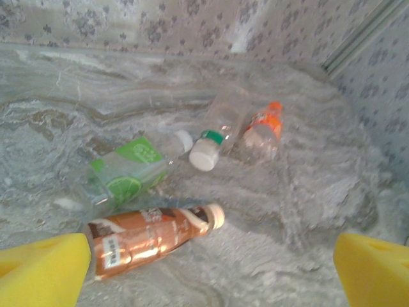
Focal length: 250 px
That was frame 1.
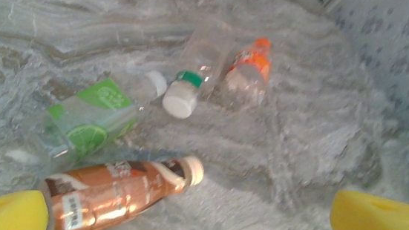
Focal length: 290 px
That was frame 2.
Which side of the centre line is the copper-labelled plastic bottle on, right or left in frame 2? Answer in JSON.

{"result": "left"}

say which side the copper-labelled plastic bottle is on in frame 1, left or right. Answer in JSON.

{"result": "left"}

